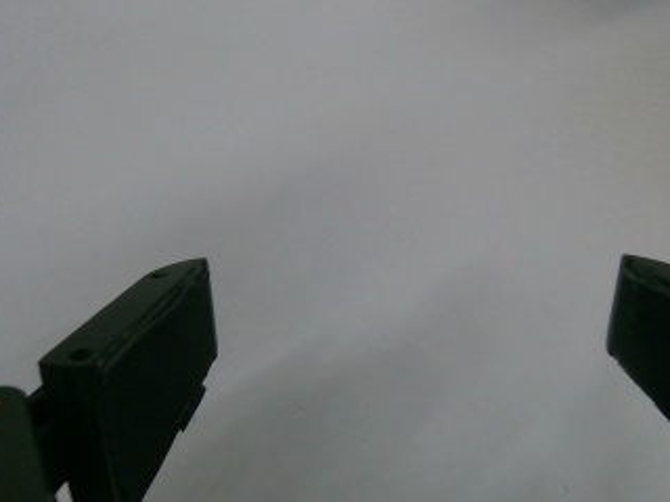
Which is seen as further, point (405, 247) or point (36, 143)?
point (36, 143)

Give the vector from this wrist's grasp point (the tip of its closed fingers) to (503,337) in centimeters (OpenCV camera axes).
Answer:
(3.7, 2.0, 2.9)

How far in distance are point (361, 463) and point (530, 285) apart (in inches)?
3.25

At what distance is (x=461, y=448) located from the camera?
0.123 meters

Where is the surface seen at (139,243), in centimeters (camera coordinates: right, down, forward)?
(-6.6, -0.3, 15.9)

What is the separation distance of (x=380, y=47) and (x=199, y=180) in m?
0.124

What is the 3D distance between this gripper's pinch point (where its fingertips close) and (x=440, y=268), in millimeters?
48

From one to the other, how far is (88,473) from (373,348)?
8.8 cm

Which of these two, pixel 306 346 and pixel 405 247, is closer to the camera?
pixel 306 346

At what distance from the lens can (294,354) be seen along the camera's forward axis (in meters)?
0.138

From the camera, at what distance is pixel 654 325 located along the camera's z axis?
7.7 centimetres

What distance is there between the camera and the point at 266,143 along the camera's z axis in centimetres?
19.0

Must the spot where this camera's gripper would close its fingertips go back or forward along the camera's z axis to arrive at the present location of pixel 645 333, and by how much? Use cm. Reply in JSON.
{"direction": "back", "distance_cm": 3.4}

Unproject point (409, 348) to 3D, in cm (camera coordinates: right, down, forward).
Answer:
(2.3, 3.0, 13.9)

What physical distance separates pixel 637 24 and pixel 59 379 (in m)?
0.336

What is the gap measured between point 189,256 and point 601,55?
0.790ft

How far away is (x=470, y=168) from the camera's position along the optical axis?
186 mm

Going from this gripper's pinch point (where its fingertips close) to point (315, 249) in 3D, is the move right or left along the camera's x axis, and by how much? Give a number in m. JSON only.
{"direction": "left", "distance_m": 0.024}

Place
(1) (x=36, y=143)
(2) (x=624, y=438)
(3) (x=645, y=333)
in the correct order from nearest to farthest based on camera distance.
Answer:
(3) (x=645, y=333)
(2) (x=624, y=438)
(1) (x=36, y=143)

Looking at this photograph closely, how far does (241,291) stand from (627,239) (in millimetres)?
144

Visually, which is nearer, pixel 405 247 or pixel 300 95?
pixel 405 247

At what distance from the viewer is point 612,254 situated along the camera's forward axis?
0.162 metres

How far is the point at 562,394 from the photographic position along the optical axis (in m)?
0.132

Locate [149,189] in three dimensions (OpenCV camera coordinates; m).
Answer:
(-0.069, -0.023, 0.174)

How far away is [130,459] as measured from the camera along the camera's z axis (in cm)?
6.6

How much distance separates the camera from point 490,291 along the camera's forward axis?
15.2 cm

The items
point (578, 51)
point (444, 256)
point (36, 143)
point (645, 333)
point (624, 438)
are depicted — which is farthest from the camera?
point (578, 51)
